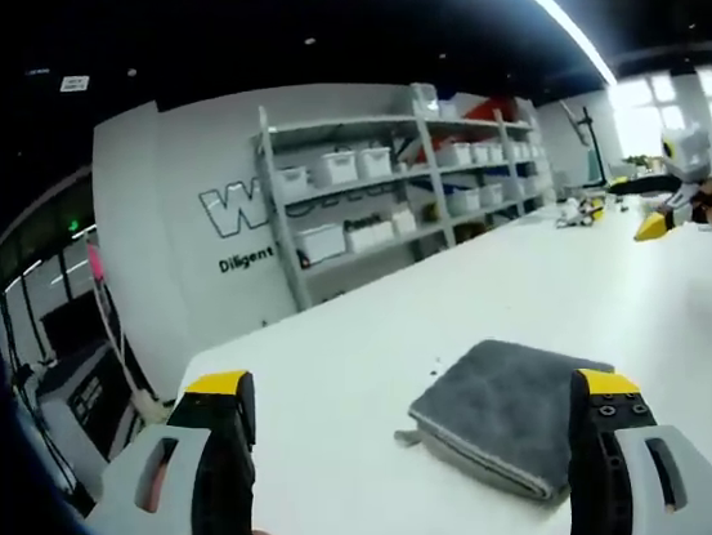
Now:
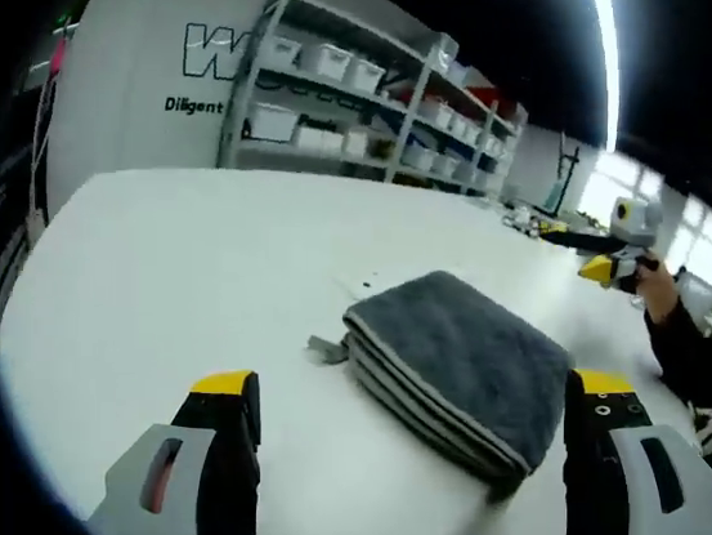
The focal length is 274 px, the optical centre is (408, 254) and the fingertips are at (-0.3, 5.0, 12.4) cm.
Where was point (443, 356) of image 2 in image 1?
[481, 417]
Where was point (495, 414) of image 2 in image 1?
[523, 451]
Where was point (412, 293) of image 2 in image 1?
[456, 374]
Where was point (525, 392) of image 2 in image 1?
[551, 423]
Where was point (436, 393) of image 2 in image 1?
[477, 449]
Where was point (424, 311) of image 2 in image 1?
[466, 384]
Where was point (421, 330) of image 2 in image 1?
[463, 402]
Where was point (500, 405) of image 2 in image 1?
[528, 442]
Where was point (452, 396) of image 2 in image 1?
[488, 447]
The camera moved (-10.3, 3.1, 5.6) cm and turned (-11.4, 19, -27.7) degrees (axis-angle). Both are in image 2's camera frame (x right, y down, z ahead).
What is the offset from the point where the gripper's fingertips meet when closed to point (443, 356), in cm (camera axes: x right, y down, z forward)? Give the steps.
Match in image 1: (481, 417)
Lens distortion: large, but it has little effect on this depth
With the camera's turn undone = (481, 417) rotated by (11.4, -19, 27.7) degrees = (325, 346)
Parallax in x = 325 - 443 = -118 px
Pixels from centre = 325 - 408 = -83 px
Depth = (focal length × move right - pixels from centre × move ahead) / parallax = (274 × (-10.3) - (-83) × 5.6) / (-118) = (-2822.2 - (-464.8)) / (-118) = -2357.4 / (-118) = 20.0 cm
Right of the camera ≈ 2.7 cm
Down from the camera ≈ 7.9 cm
From the fingertips = (right, down, depth) - fingertips = (2.7, 7.9, 20.0) - (-0.3, 5.0, 12.4) = (3.0, 2.9, 7.6) cm
If I closed now, would that point be between the fingertips? no
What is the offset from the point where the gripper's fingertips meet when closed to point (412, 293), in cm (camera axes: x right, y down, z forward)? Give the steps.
Match in image 1: (456, 374)
Lens distortion: small
With the camera's turn undone = (456, 374) rotated by (11.4, -19, 27.7) degrees = (321, 304)
Parallax in x = 321 - 412 = -91 px
Pixels from centre = 321 - 408 = -87 px
Depth = (focal length × move right - pixels from centre × move ahead) / parallax = (274 × (-10.3) - (-87) × 5.6) / (-91) = (-2822.2 - (-487.2)) / (-91) = -2335 / (-91) = 25.7 cm
Right of the camera = (x - centre x) × depth / focal length = (412 - 408) × 25.7 / 274 = 0.4 cm
Down from the camera = (y - centre y) × depth / focal length = (293 - 254) × 25.7 / 274 = 3.7 cm
From the fingertips = (right, down, depth) - fingertips = (0.4, 3.7, 25.7) - (-0.3, 5.0, 12.4) = (0.7, -1.3, 13.3) cm
If I closed now, would that point be between the fingertips? no
